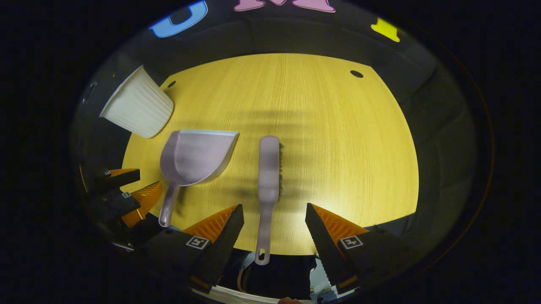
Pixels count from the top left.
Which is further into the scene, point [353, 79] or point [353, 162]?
point [353, 79]

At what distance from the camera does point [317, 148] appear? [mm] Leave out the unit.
252

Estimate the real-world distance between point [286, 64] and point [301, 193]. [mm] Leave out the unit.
429

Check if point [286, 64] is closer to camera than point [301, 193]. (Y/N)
N

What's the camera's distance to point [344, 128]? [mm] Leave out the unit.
257

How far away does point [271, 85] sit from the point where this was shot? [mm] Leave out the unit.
313

